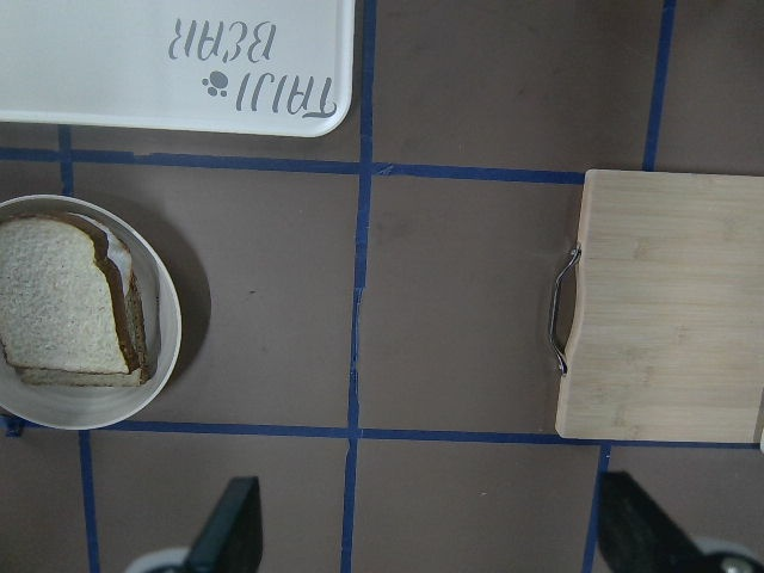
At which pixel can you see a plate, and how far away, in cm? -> (168, 346), 47.3 cm
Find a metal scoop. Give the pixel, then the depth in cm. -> This photo doesn't show any metal scoop.
